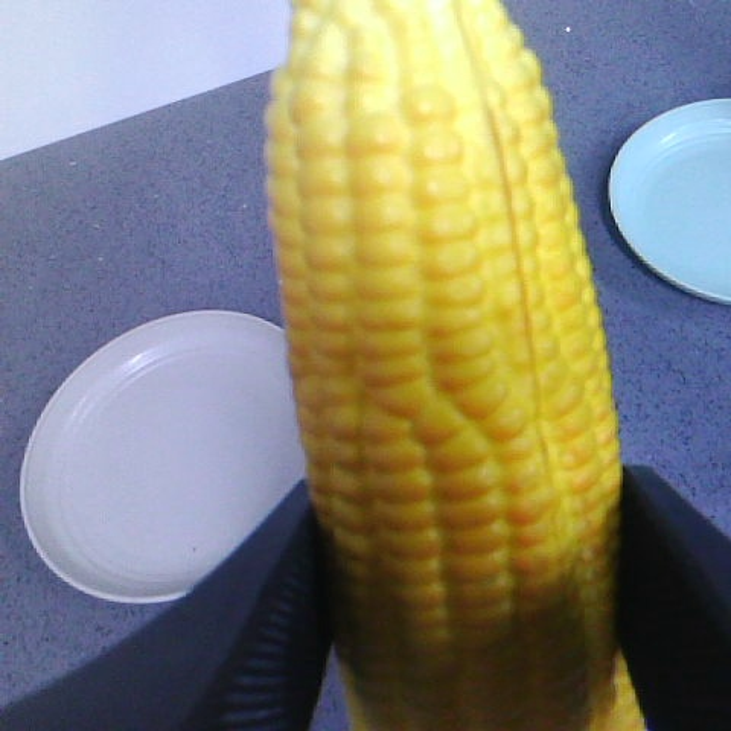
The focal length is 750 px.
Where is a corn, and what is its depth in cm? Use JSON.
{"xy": [448, 341], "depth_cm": 8.7}
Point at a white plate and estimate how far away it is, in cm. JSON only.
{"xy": [163, 450], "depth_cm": 47.1}
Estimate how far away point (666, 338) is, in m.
0.494
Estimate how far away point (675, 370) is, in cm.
48.0
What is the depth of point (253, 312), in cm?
53.0
